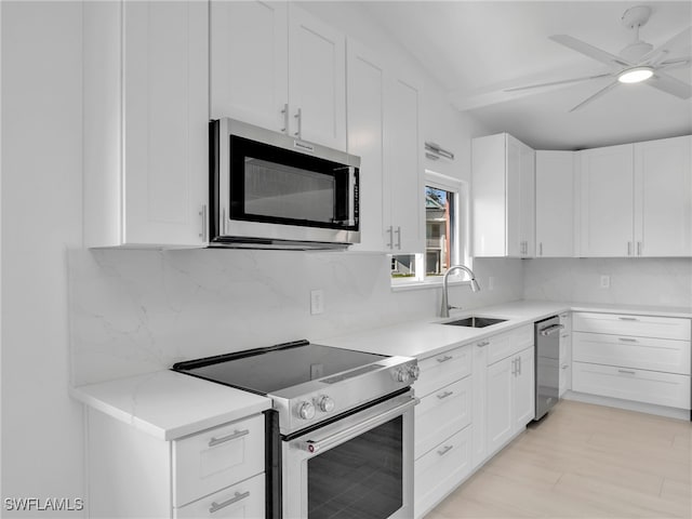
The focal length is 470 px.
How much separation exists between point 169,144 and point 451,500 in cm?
224

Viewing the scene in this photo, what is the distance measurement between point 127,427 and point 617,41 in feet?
11.0

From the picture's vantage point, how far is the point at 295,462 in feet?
4.83

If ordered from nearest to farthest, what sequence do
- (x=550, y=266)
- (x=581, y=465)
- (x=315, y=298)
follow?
(x=315, y=298) < (x=581, y=465) < (x=550, y=266)

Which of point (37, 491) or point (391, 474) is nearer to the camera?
point (37, 491)

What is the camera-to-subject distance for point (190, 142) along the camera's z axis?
5.00ft

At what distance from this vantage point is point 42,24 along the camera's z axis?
153 centimetres

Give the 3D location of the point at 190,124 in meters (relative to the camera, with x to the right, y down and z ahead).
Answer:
(-0.50, -0.44, 1.53)

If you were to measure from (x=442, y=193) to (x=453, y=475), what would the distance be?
230 cm

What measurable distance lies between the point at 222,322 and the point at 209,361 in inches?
7.0

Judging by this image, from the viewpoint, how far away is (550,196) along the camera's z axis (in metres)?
4.51

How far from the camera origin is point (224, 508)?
4.34 ft

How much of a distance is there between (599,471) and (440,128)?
2.59 metres

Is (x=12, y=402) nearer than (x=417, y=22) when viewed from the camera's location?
Yes

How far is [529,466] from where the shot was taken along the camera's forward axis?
2910 millimetres

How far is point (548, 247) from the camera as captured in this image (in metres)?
4.50

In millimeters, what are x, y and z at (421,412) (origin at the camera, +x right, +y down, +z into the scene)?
(350, 713, 2189)

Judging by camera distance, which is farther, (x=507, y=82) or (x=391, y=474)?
(x=507, y=82)

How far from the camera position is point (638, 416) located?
385 cm

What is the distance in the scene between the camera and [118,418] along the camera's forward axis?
1.39 meters

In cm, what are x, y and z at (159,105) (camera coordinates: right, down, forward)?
(-57, -47, 145)

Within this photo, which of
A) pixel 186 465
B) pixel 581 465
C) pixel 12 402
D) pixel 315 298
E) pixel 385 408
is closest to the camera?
pixel 186 465

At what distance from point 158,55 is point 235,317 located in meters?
1.09
